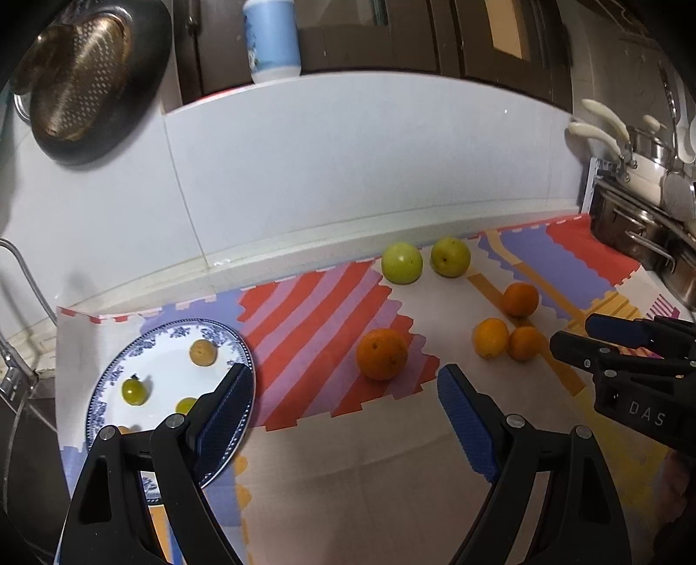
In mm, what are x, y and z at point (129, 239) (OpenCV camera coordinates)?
(-276, -71, 255)

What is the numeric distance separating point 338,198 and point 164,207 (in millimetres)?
213

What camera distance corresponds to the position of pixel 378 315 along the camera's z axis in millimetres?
274

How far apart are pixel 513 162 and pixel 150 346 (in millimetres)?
569

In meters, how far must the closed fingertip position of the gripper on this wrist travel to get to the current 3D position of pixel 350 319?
0.143

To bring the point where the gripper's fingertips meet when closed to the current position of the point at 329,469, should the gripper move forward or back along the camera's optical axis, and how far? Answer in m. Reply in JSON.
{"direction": "forward", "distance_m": 0.026}

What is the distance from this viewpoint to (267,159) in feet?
0.844

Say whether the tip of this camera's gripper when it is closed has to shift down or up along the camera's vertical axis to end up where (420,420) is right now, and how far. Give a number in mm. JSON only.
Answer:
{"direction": "down", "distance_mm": 58}

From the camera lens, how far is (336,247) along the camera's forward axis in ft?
1.073

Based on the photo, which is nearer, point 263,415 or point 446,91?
point 263,415

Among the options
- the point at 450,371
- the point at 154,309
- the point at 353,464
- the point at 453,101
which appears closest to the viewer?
the point at 450,371

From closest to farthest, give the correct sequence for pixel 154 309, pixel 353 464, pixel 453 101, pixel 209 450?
pixel 209 450, pixel 353 464, pixel 453 101, pixel 154 309

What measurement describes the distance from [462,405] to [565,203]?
1.850ft

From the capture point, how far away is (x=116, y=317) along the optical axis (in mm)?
274

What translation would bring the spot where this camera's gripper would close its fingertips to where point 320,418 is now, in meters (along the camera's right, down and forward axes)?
(-0.019, 0.060, 0.059)

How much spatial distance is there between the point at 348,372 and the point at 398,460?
0.287ft

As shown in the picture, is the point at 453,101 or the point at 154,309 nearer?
the point at 453,101

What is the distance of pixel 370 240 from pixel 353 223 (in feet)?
0.104

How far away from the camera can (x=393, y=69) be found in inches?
10.59

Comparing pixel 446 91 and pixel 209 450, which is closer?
pixel 209 450

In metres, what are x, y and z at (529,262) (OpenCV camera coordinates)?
(0.268, -0.048, 0.321)

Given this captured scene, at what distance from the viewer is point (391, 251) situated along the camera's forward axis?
298mm

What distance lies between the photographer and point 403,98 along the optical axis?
245 mm

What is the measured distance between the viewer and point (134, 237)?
25.5 cm

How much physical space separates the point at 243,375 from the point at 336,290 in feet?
0.719

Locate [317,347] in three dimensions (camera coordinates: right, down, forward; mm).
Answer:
(-26, 49, 249)

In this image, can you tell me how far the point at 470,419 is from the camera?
0.077 m
